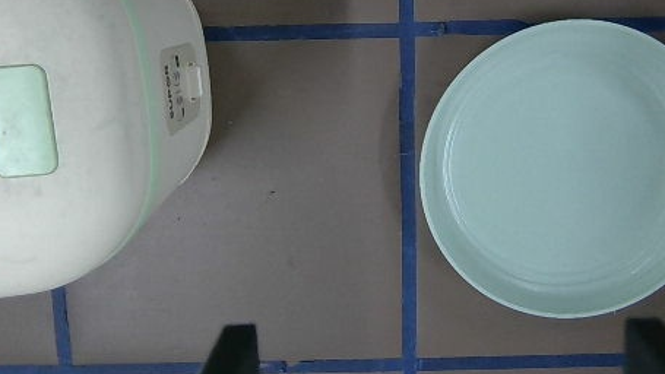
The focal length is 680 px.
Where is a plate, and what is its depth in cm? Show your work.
Location: (575, 155)
Edges: (572, 21), (572, 316)
Span in the image = 316 − 21 = 295 px
Actual span ≈ 20.3 cm
Depth = focal length × actual span ÷ span in the image = 680 × 20.3 ÷ 295 = 46.8 cm
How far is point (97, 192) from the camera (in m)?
0.282
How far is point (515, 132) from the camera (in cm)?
45.2
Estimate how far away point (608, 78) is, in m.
0.447
